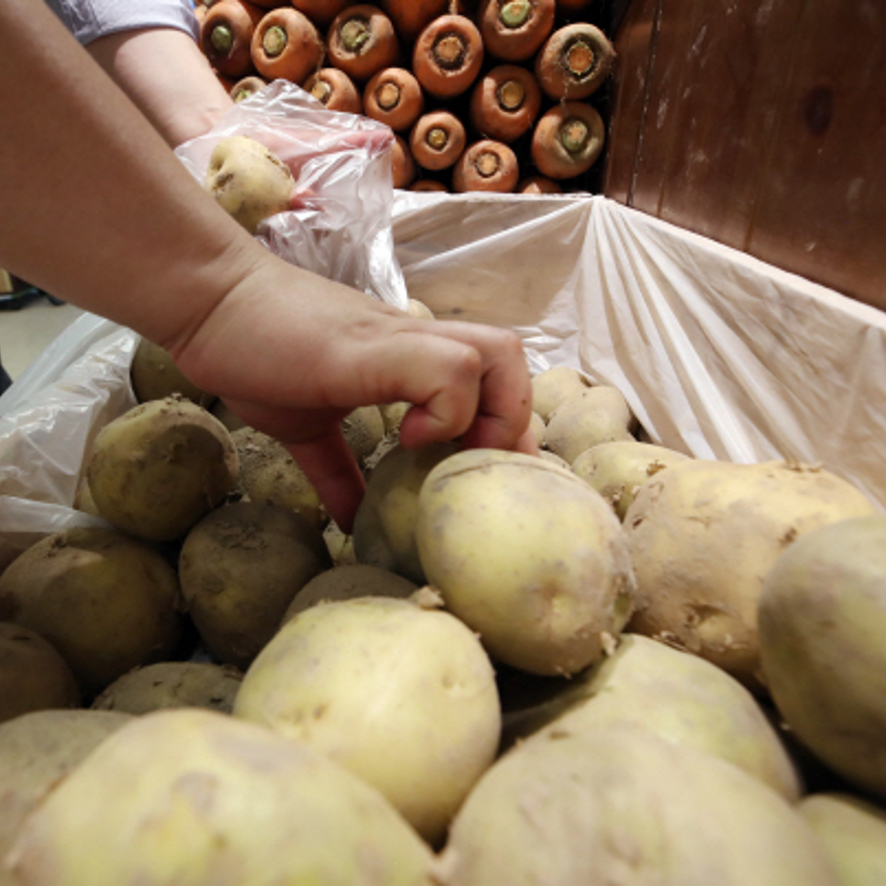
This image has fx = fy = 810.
Input: Taking the plastic bag held in hand at [322, 187] as the reference, how far behind it is the surface at [330, 51] in depth? Answer in cm. A rough figure will do. Just the number.
Output: 21
Input: How far apart, point to point, are the potato at [662, 709] and the plastic bag held in hand at [322, 187]? Answer in cm. A rough figure will do. Just the number.
Output: 32
Input: Give me the range from the camera to the potato at [662, 709]. Answer in cm. A rough figure will do. Just the number.
Output: 20
Input: Of the two, the surface at [840, 621] and the surface at [504, 36], which is closest to the camera?
Output: surface at [840, 621]
Input: Which of these two is further from the camera: the potato with dirt at [383, 700], the surface at [31, 475]?
Output: surface at [31, 475]
Input: Measure the potato with dirt at [383, 700] to the surface at [31, 475], straight line. Answer in cm. A rough figure will do. Just the number.
Output: 19
